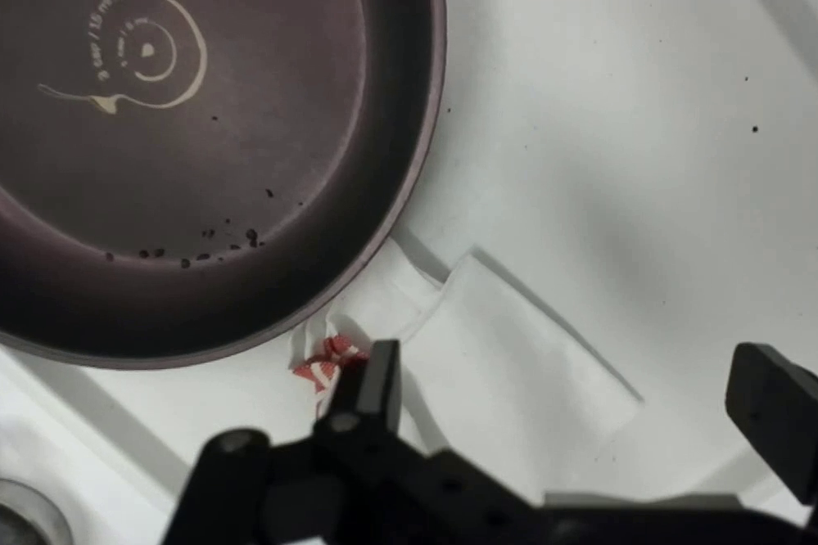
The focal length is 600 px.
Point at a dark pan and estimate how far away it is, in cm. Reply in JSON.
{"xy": [170, 164], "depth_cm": 32.6}
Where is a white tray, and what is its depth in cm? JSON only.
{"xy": [702, 164], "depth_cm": 32.3}
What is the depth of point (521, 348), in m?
0.350
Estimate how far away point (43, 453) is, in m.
0.382
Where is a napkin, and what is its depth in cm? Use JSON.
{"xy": [514, 360], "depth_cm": 35.2}
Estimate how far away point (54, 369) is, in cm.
35.0
